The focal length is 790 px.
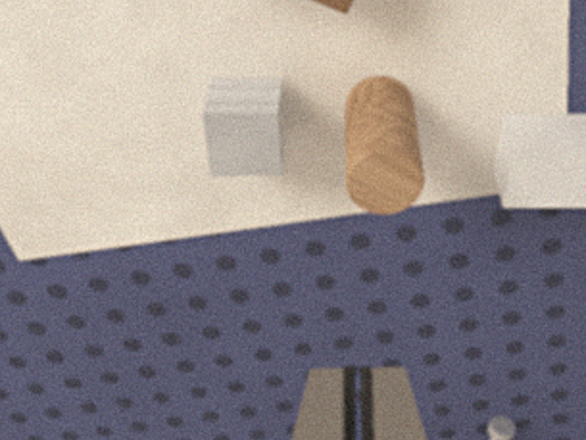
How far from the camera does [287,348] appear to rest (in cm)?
54.0

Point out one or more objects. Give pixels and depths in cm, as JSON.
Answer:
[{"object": "cylinder", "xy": [383, 146], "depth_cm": 35.6}, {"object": "bolt", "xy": [500, 433], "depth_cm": 56.1}, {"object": "cube", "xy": [244, 127], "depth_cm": 39.2}, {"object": "block", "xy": [550, 160], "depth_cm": 39.6}]

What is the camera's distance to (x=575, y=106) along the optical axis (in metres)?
0.416

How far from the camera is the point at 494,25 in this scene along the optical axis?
39.2cm

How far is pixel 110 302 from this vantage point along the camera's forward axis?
1.709 ft

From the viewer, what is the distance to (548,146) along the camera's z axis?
393 millimetres

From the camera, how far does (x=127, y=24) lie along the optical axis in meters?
0.403

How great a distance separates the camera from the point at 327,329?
0.527 metres
